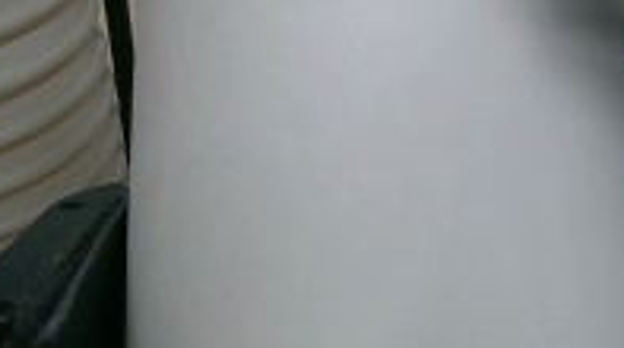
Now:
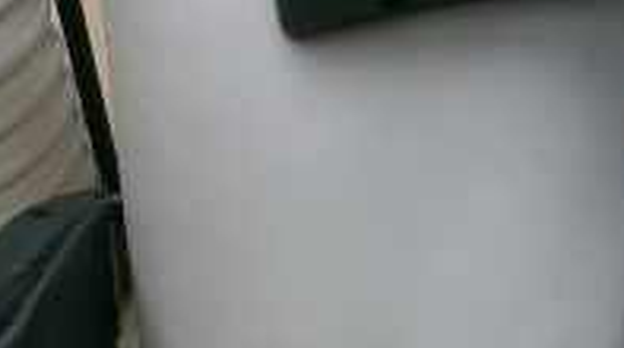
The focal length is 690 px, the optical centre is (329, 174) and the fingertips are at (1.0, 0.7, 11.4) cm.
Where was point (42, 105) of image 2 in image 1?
[85, 99]
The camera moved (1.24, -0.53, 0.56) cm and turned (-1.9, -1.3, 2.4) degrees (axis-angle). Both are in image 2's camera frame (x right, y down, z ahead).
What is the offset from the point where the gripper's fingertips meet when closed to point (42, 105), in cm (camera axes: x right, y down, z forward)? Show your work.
Same point in image 1: (85, 99)
Lens distortion: small
Corrected for the turn = (85, 99) rotated by (1.9, 1.3, -2.4) degrees = (98, 86)
Shift in x = 98 - 42 = 56 px
Pixels from centre = 98 - 329 = -231 px
Depth = (focal length * move right - pixels from centre * move ahead) / shift = (690 * 1.24 - (-231) * 0.56) / 56 = (855.6 - (-129.36)) / 56 = 984.96 / 56 = 17.6 cm
Right of the camera = (x - centre x) * depth / focal length = (42 - 329) * 17.6 / 690 = -7.3 cm
Down from the camera = (y - centre y) * depth / focal length = (105 - 174) * 17.6 / 690 = -1.8 cm
From the fingertips = (right, down, depth) - fingertips = (-7.3, -1.8, 17.6) - (1.0, 0.7, 11.4) = (-8.3, -2.5, 6.2) cm
Between the fingers? no
